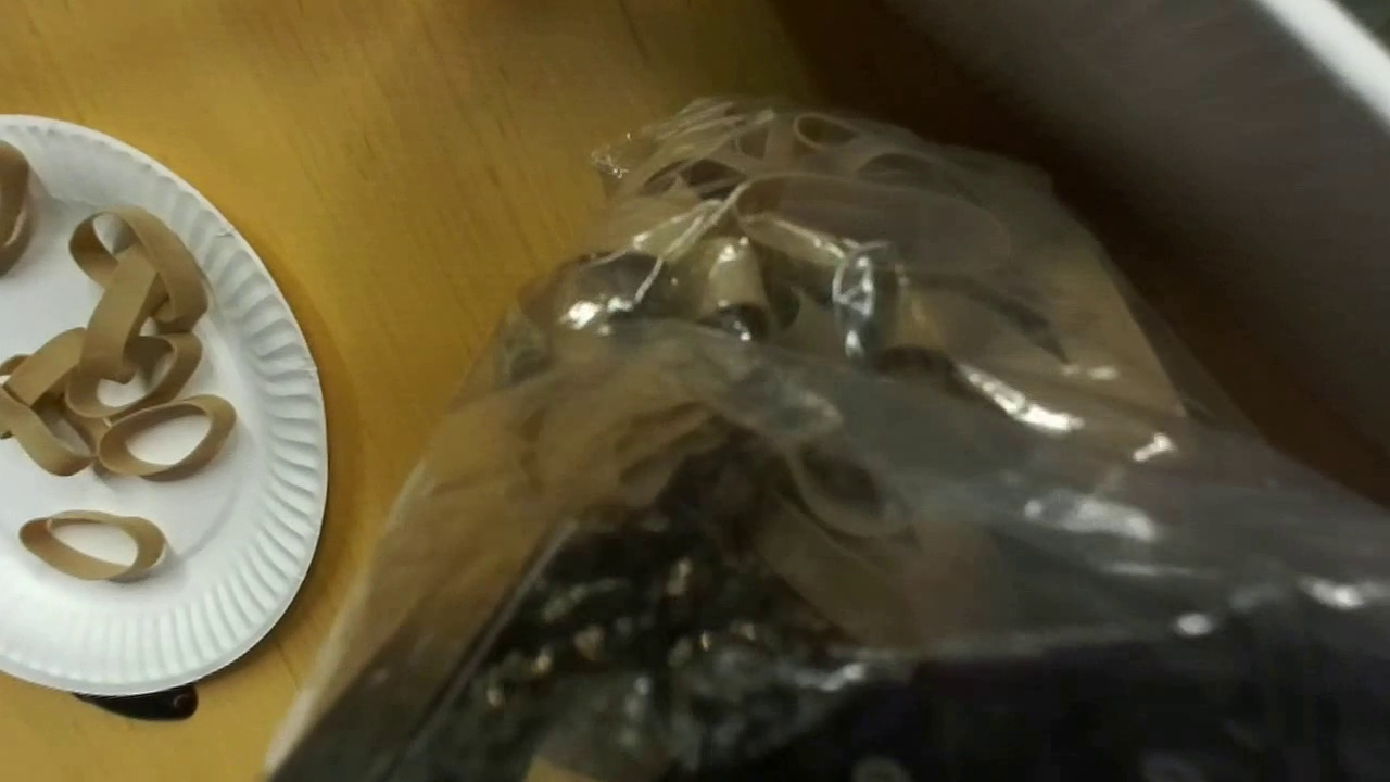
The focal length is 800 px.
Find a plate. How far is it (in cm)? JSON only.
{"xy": [254, 478], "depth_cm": 30.4}
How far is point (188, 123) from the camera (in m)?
0.284
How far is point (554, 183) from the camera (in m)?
0.267
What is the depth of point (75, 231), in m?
0.282
